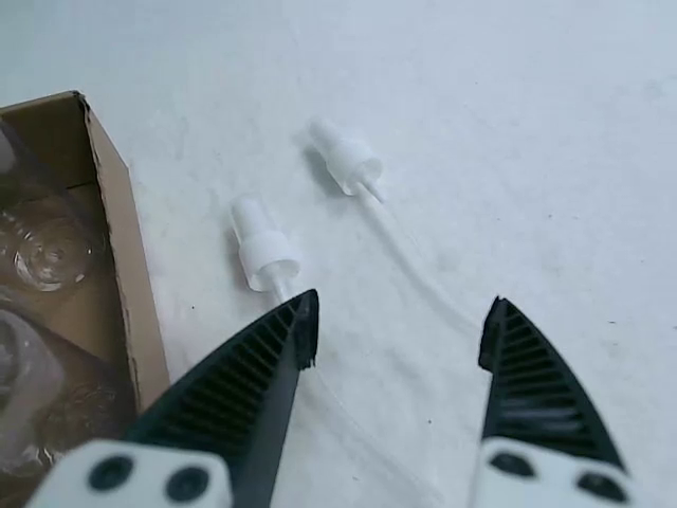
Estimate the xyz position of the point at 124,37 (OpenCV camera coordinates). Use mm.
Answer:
(-152, -148, 327)

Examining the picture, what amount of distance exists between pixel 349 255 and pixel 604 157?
0.528ft

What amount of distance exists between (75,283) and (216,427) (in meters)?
0.17

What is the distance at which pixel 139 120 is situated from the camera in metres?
0.28

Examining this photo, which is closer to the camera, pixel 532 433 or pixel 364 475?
pixel 532 433

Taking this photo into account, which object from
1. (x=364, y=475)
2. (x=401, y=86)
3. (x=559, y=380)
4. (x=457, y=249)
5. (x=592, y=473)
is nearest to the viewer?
(x=592, y=473)

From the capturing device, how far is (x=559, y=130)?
0.28m

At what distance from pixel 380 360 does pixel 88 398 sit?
4.82 inches

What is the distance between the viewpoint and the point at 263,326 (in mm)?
118

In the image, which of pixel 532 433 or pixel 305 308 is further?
pixel 305 308

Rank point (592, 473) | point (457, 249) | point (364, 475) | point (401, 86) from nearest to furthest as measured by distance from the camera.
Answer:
1. point (592, 473)
2. point (364, 475)
3. point (457, 249)
4. point (401, 86)

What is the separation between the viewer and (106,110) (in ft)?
0.94

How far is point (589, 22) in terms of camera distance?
34.4 centimetres

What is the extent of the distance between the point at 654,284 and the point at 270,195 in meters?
0.20

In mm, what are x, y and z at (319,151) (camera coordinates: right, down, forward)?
(-15, -57, 267)

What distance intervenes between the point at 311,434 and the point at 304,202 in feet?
0.39

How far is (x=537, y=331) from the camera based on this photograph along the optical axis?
0.12 m

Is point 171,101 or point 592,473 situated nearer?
point 592,473

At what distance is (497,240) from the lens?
0.24m

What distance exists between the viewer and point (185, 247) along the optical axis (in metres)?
0.24

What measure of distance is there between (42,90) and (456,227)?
267 mm

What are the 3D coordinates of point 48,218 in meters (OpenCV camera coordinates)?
(-0.148, -0.018, 0.238)

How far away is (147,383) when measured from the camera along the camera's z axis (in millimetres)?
162
